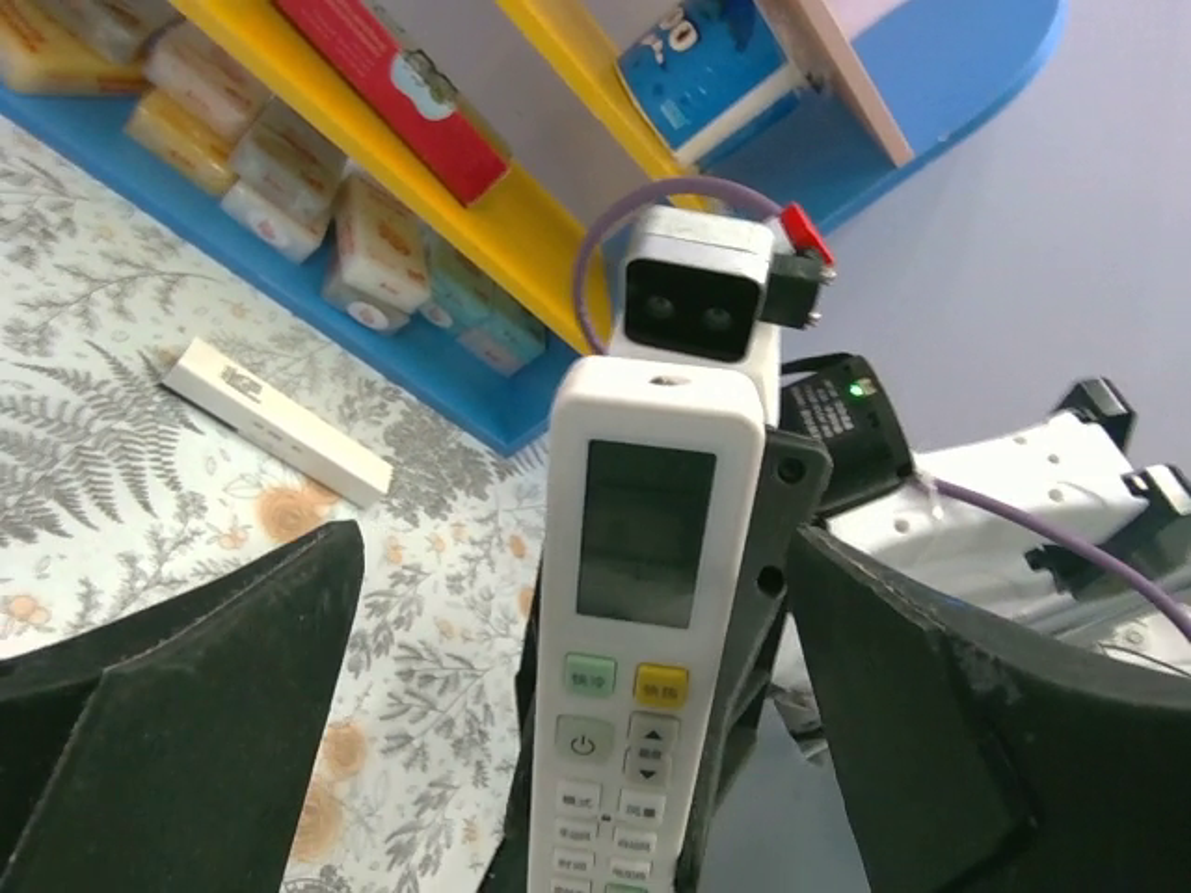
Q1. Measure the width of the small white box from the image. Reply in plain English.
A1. Approximately 3.5 cm.

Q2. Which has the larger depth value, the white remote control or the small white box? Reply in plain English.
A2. The small white box, by depth.

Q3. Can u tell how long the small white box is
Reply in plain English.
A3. 14.9 cm.

